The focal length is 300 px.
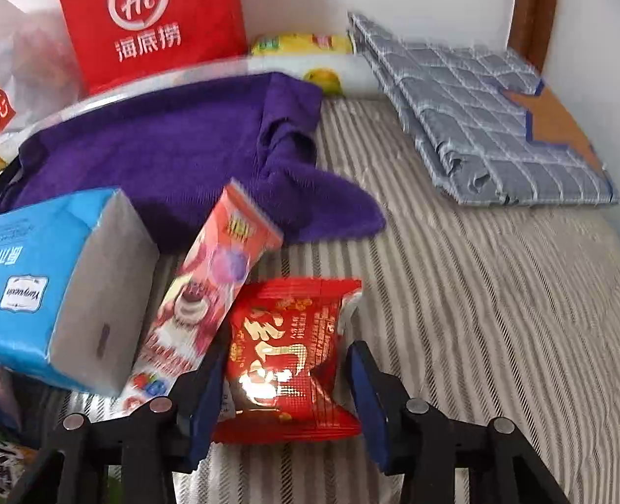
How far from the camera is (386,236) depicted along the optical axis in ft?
0.553

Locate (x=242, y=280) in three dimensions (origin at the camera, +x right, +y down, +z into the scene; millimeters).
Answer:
(-27, 11, 118)

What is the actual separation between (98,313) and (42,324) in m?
0.027

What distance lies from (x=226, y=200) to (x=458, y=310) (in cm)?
12.3

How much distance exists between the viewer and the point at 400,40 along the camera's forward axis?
30.8 centimetres

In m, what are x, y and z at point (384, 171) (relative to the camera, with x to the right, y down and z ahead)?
(0.055, -0.059, 0.212)

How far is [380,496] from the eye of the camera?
83 mm

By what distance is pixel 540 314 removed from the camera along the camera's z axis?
0.133 m

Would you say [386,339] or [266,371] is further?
[386,339]

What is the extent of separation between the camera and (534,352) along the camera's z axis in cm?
11.9

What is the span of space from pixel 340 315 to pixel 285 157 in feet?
0.291

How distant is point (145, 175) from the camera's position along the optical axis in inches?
8.13

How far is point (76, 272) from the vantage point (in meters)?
0.083

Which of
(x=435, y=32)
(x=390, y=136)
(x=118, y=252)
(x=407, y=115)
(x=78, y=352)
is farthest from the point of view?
(x=435, y=32)

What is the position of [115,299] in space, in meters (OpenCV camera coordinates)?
(-0.082, 0.019, 0.107)

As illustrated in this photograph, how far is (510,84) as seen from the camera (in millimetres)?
277

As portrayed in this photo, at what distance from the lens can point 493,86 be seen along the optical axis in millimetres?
275

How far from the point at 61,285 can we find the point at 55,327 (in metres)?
0.016

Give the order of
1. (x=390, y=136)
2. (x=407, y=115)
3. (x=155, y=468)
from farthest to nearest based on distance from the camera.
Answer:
(x=390, y=136) → (x=407, y=115) → (x=155, y=468)

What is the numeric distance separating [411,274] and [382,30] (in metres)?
0.280

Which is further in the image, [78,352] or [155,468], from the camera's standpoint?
[78,352]

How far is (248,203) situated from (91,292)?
7.9 cm

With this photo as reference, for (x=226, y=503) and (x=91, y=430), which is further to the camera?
(x=226, y=503)
